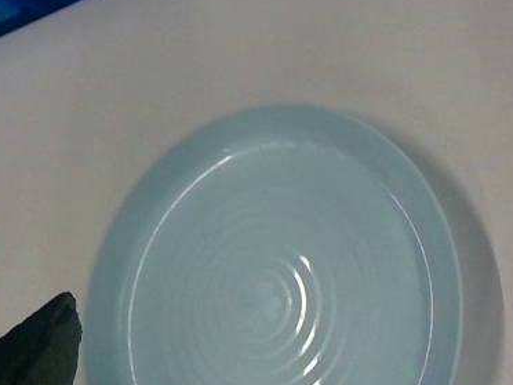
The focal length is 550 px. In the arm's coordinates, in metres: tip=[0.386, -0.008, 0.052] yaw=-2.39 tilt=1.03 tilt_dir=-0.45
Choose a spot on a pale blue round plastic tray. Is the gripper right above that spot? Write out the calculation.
Pale blue round plastic tray: pixel (273, 309)
Where the gripper would land: (459, 369)
Gap right in the picture: about -0.077 m
Gap up in the picture: about 0.029 m
Picture right, in the arm's axes = (cos(yaw), sin(yaw)) = (cos(-2.39), sin(-2.39)) = (-0.731, -0.683)
Picture up, in the arm's axes = (-sin(yaw), cos(yaw)) = (0.683, -0.731)
Move = gap right * picture right + gap up * picture up = -0.077 * (-0.731, -0.683) + 0.029 * (0.683, -0.731) = (0.076, 0.031) m
Target = tip + move = (0.386, -0.008) + (0.076, 0.031) = (0.462, 0.023) m
Distance to move = sqrt(0.076^2 + 0.031^2) = 0.082 m
Lined up (within 0.02 m)? 0.082 >= 0.02, so no
